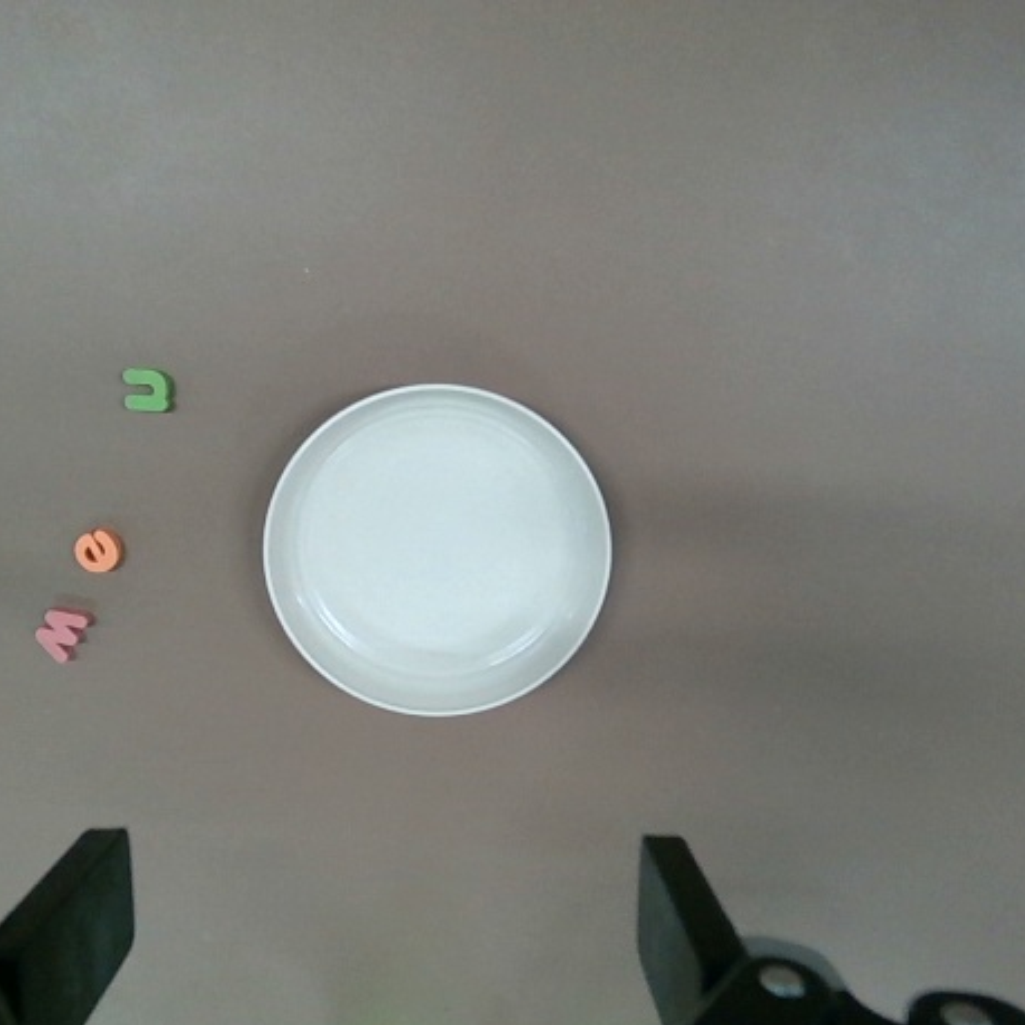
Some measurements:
1. The beige plate: how wide?
(A) 5.4 inches
(B) 16.2 inches
(C) 7.8 inches
(D) 11.2 inches
(C) 7.8 inches
2. I want to know how far the beige plate is from the camera.
(A) 32.6 inches
(B) 20.2 inches
(C) 85.2 inches
(D) 52.7 inches
(B) 20.2 inches
